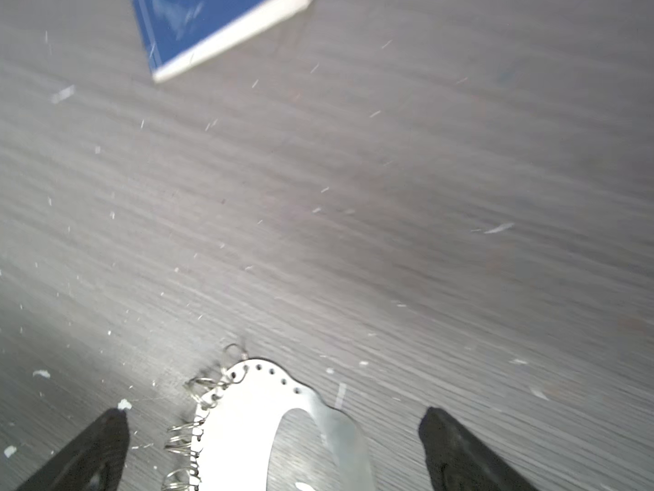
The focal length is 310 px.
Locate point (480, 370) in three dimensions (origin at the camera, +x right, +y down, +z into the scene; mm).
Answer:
(88, 69, 197)

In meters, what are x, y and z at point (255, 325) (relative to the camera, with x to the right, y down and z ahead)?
(-0.050, 0.051, 0.202)

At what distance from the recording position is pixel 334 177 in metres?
0.21

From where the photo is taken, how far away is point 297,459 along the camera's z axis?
19.2 centimetres

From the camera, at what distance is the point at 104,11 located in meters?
0.23

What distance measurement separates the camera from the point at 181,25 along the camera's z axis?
0.707 feet

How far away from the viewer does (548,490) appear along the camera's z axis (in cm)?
18.9

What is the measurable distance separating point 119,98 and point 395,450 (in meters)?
0.31

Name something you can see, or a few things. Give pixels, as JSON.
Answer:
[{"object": "keyring", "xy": [237, 435]}]

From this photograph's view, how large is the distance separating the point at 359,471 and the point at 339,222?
5.70 inches

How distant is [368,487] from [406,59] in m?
0.26

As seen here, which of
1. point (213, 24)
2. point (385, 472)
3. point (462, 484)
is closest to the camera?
point (462, 484)

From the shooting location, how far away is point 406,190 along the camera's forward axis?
21.0cm

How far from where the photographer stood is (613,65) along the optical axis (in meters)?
0.21

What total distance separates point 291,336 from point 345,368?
39 mm

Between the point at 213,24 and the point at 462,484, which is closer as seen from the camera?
the point at 462,484

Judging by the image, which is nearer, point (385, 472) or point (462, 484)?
point (462, 484)

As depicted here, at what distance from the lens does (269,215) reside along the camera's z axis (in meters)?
0.21
